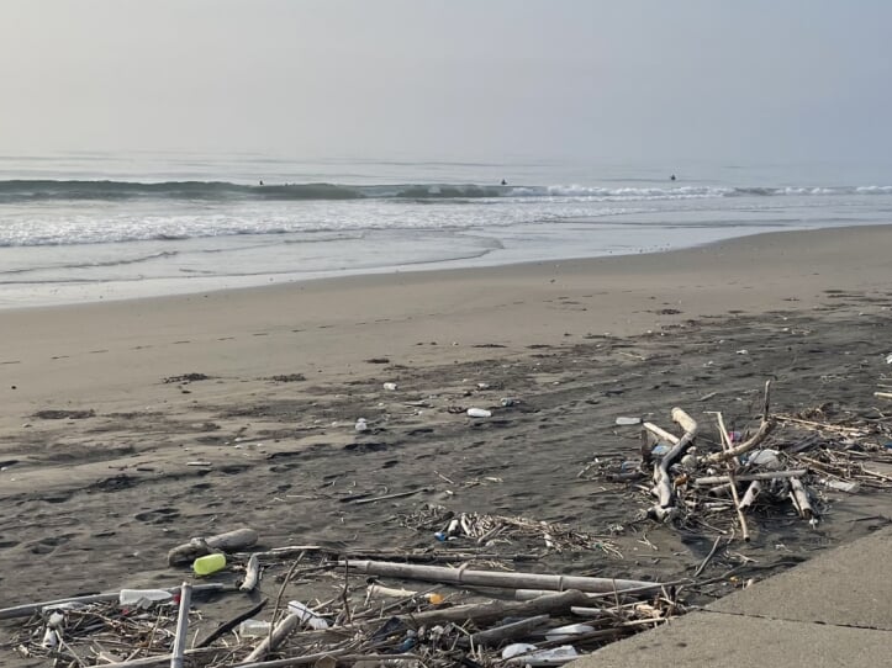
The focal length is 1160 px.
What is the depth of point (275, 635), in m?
3.979
